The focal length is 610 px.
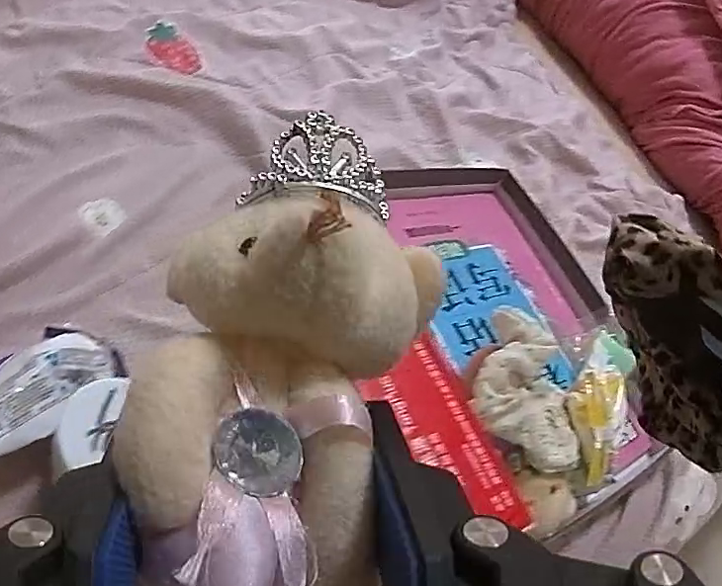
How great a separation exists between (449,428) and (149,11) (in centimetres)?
51.2

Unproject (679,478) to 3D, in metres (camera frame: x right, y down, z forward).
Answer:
(0.281, 0.161, 0.458)

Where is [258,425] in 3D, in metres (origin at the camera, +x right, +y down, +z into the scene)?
(-0.017, 0.022, 0.098)

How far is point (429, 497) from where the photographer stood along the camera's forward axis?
9.0cm

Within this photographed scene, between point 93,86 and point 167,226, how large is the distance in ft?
0.544

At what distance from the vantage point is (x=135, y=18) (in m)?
0.535

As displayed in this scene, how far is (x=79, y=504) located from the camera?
8.0 cm

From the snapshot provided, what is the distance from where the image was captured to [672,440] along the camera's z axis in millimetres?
180

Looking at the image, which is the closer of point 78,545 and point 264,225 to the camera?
point 78,545

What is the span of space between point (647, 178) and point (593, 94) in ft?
0.631

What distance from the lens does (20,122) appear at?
0.410 m

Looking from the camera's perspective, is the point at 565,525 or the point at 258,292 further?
the point at 565,525

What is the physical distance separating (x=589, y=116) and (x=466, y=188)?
368 millimetres

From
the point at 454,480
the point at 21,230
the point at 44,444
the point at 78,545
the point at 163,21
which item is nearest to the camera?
the point at 78,545

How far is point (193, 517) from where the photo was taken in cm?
8.7

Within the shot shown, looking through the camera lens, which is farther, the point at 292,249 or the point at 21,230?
the point at 21,230

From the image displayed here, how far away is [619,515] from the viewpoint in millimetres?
410

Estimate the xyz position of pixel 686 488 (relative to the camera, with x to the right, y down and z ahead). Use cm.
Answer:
(29.3, 17.3, 46.2)

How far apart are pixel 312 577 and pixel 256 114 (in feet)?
1.504

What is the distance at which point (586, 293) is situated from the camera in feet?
1.693

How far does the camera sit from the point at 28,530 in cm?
7.1

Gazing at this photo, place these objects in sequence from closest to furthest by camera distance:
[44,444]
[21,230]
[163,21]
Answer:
[44,444], [21,230], [163,21]

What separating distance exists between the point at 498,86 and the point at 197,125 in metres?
0.412
